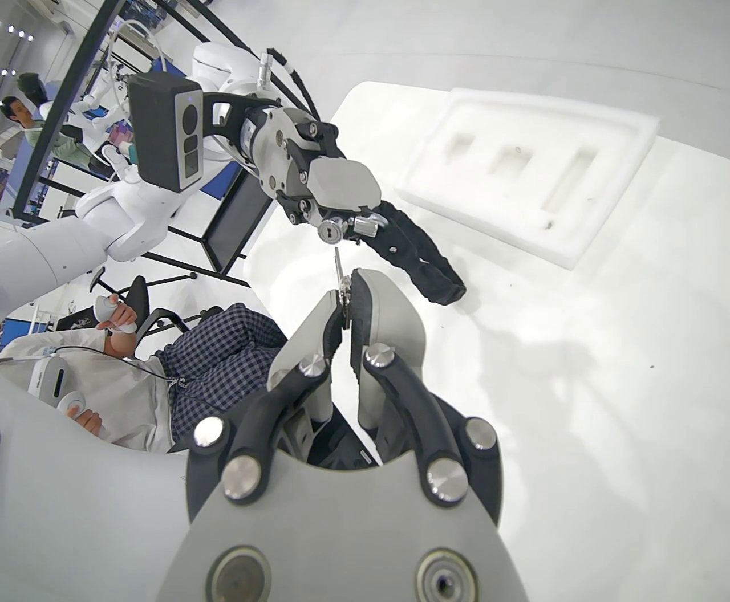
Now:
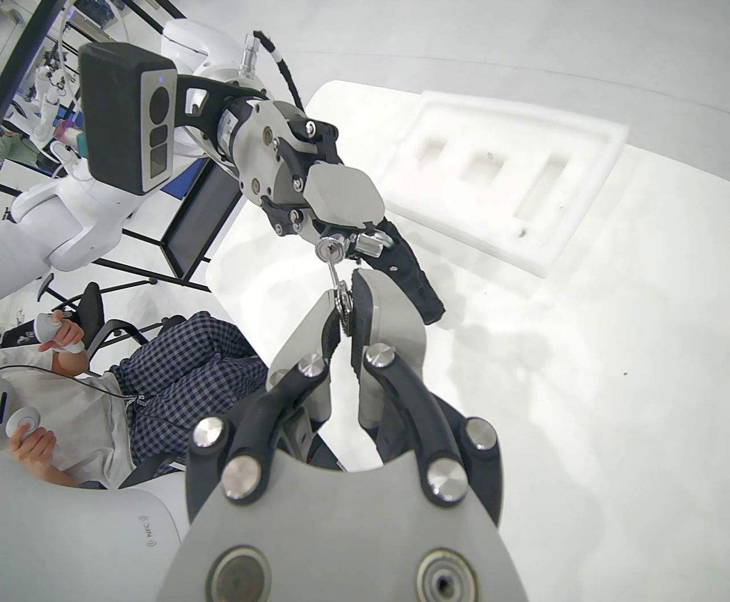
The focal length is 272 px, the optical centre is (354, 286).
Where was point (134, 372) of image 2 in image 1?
[176, 357]
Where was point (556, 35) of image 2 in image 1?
[593, 27]
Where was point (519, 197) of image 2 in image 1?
[546, 190]
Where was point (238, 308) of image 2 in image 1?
[269, 300]
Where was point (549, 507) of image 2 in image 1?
[569, 497]
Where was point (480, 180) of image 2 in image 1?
[507, 174]
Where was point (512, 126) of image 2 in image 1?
[540, 120]
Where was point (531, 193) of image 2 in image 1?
[559, 185]
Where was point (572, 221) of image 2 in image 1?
[600, 213]
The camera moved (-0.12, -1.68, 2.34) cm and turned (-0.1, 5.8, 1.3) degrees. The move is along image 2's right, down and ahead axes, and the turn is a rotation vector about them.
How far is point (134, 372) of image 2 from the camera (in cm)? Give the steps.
In image 1: (176, 357)
Lens distortion: too large to triangulate
Depth ≈ 80.2 cm
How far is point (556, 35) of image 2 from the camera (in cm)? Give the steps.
In image 1: (593, 27)
Lens distortion: too large to triangulate
Depth ≈ 99.5 cm
